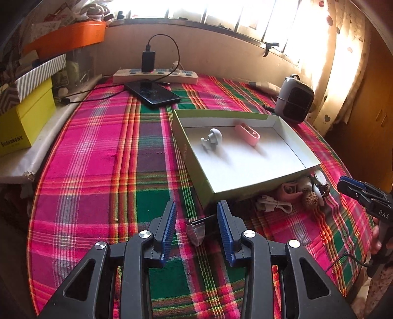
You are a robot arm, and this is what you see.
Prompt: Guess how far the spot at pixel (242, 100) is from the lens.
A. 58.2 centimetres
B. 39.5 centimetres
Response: B. 39.5 centimetres

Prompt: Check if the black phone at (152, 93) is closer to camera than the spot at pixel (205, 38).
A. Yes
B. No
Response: A. Yes

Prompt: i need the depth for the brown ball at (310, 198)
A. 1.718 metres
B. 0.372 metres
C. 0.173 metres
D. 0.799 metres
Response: C. 0.173 metres

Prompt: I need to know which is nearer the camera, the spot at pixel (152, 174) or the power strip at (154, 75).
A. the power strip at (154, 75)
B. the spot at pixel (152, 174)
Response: B. the spot at pixel (152, 174)

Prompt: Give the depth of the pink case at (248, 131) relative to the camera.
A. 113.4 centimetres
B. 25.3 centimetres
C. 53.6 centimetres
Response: B. 25.3 centimetres

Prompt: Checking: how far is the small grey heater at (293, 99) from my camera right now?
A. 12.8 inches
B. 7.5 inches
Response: A. 12.8 inches

